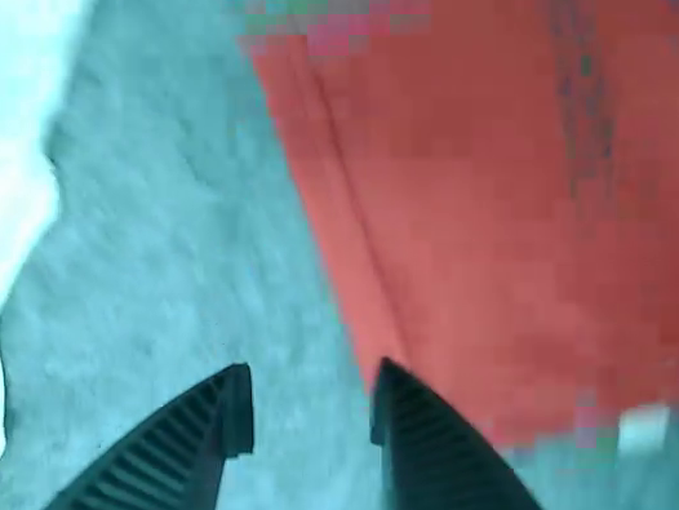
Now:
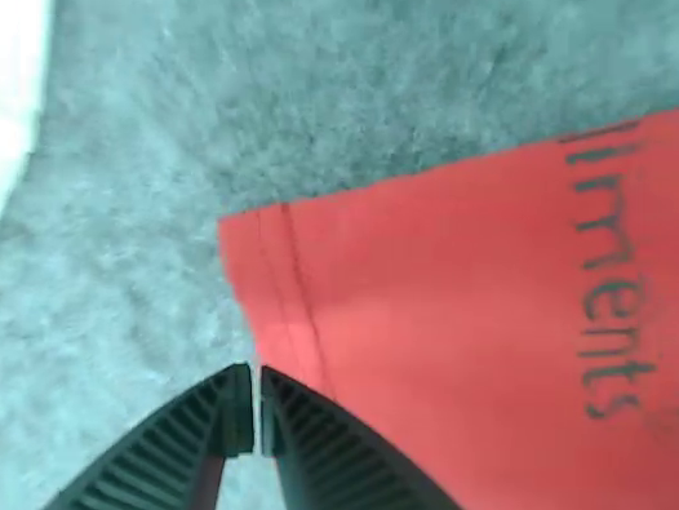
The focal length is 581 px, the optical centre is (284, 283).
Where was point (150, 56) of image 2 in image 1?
out of view
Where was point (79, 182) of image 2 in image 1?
[136, 35]
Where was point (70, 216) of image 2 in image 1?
[131, 66]
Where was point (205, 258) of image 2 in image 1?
[242, 91]
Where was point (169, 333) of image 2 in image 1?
[218, 161]
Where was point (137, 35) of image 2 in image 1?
out of view
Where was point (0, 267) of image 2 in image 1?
[79, 117]
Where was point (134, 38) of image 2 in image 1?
out of view
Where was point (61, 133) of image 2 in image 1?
out of view
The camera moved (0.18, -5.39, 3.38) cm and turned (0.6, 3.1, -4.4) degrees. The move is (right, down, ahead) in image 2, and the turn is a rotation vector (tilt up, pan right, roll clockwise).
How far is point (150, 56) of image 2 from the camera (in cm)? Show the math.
Same point in image 1: out of view, so can't triangulate
Depth by eye ≈ 13.8 cm
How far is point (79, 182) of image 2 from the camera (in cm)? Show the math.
Same point in image 1: (136, 35)
Lens distortion: small
Without the rotation = (136, 35) rotated by (-0.6, -3.1, 4.4) degrees = (122, 27)
Disparity in y = 27 - 182 = -155 px
Pixels from centre = 27 - 283 = -256 px
Depth = (focal length * move down - pixels from centre * move ahead) / disparity = (581 * (-5.39) - (-256) * 3.38) / (-155) = (-3131.59 - (-865.28)) / (-155) = -2266.31 / (-155) = 14.6 cm
